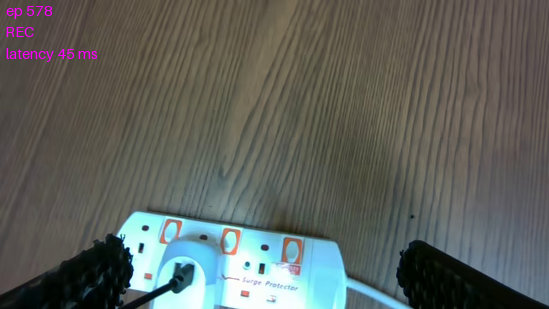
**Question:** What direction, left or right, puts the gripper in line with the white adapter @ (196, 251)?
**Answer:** left

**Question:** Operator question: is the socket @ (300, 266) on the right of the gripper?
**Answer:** yes

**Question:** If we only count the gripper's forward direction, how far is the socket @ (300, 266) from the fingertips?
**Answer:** 99 millimetres

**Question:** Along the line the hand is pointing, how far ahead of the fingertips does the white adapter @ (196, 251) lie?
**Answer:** 88 millimetres

